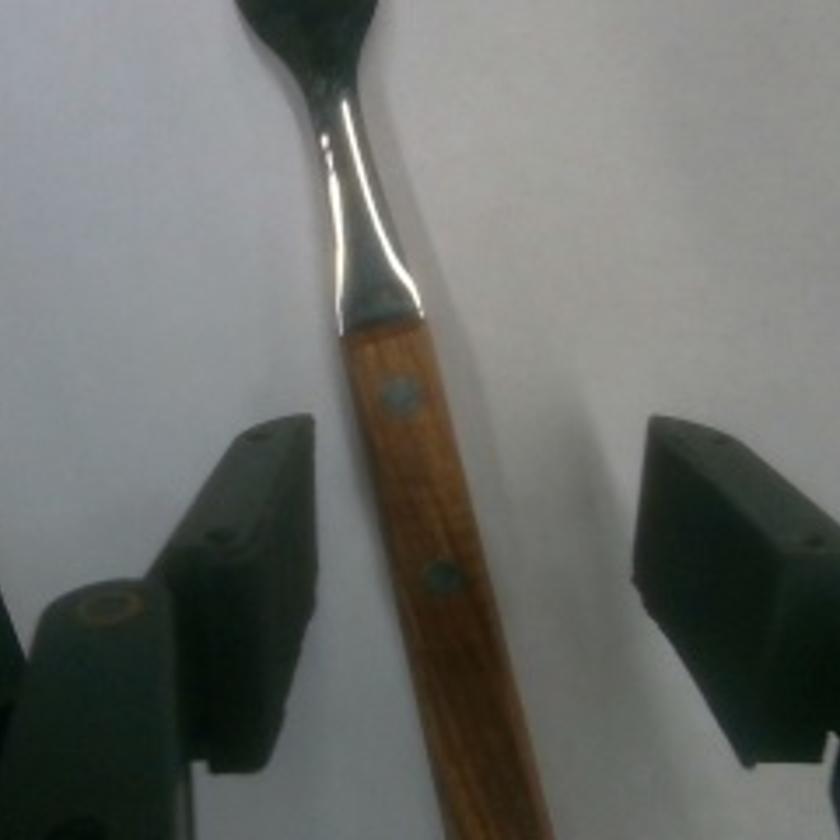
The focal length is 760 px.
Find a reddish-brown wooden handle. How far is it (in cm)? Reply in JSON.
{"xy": [474, 726], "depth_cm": 11.8}
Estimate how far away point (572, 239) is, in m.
0.123
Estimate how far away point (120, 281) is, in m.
0.124
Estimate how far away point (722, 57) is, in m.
0.122
